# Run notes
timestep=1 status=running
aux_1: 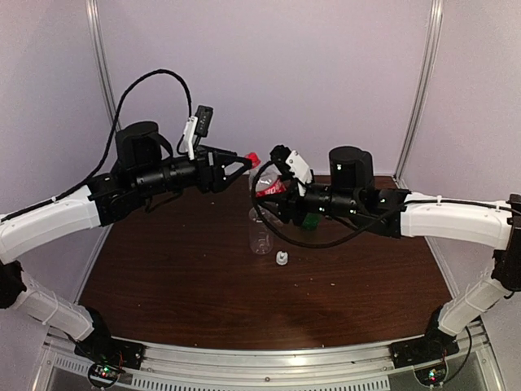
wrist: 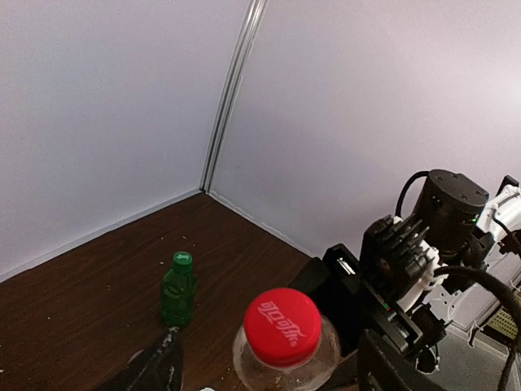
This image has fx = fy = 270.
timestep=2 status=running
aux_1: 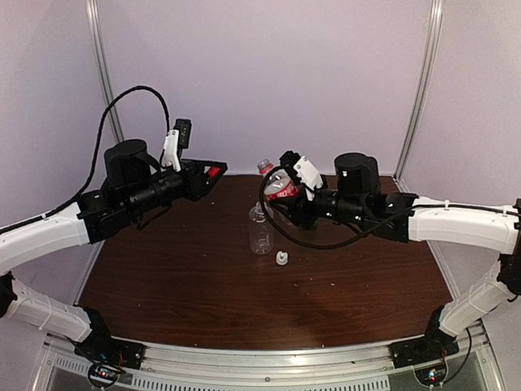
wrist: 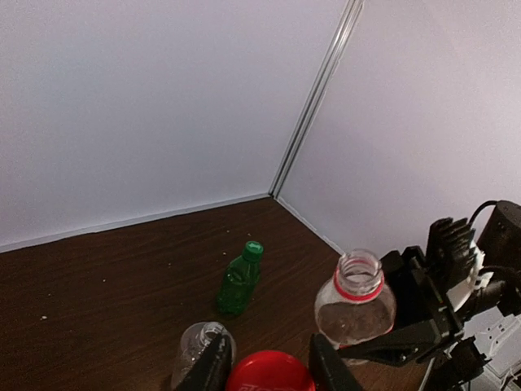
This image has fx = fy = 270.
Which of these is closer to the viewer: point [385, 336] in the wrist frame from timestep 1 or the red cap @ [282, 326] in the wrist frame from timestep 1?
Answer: Between point [385, 336] in the wrist frame from timestep 1 and the red cap @ [282, 326] in the wrist frame from timestep 1, the one closer to the camera is the red cap @ [282, 326] in the wrist frame from timestep 1.
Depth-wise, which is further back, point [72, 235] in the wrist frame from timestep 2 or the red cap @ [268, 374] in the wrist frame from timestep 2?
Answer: Given point [72, 235] in the wrist frame from timestep 2 and the red cap @ [268, 374] in the wrist frame from timestep 2, the farther one from the lens is point [72, 235] in the wrist frame from timestep 2.
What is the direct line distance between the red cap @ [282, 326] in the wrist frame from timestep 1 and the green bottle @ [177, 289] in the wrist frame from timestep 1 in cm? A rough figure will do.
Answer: The actual distance between the red cap @ [282, 326] in the wrist frame from timestep 1 and the green bottle @ [177, 289] in the wrist frame from timestep 1 is close to 35 cm.
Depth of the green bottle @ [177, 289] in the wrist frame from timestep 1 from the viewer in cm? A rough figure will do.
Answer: The estimated depth of the green bottle @ [177, 289] in the wrist frame from timestep 1 from the camera is 40 cm.
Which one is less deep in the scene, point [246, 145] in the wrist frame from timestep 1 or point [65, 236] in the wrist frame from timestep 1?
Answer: Depth-wise, of point [246, 145] in the wrist frame from timestep 1 and point [65, 236] in the wrist frame from timestep 1, the nearer is point [65, 236] in the wrist frame from timestep 1.
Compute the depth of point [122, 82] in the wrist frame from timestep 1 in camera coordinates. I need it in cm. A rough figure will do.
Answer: Point [122, 82] in the wrist frame from timestep 1 lies at roughly 47 cm from the camera.
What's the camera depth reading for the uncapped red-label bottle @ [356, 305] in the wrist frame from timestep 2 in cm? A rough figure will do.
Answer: From where the picture was taken, the uncapped red-label bottle @ [356, 305] in the wrist frame from timestep 2 is about 16 cm away.
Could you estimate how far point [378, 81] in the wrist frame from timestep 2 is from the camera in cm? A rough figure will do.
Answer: Seen from the camera, point [378, 81] in the wrist frame from timestep 2 lies at a depth of 70 cm.
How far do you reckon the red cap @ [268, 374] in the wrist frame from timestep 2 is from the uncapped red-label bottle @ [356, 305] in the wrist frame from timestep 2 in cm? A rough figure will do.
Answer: Straight-line distance, the red cap @ [268, 374] in the wrist frame from timestep 2 to the uncapped red-label bottle @ [356, 305] in the wrist frame from timestep 2: 9 cm.
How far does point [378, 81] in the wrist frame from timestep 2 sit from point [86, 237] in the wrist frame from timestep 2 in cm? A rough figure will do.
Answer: Point [86, 237] in the wrist frame from timestep 2 and point [378, 81] in the wrist frame from timestep 2 are 85 cm apart.
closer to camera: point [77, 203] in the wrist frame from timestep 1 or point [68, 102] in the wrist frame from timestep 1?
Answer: Looking at point [77, 203] in the wrist frame from timestep 1 and point [68, 102] in the wrist frame from timestep 1, what sits nearer the lens is point [68, 102] in the wrist frame from timestep 1.
